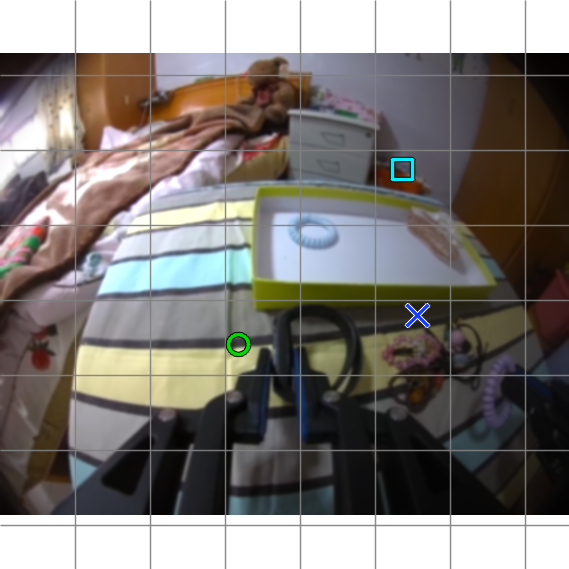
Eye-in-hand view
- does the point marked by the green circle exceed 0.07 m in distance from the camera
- Yes.
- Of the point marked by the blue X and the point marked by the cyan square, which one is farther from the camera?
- The point marked by the cyan square.
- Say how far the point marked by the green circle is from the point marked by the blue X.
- 0.157 m.
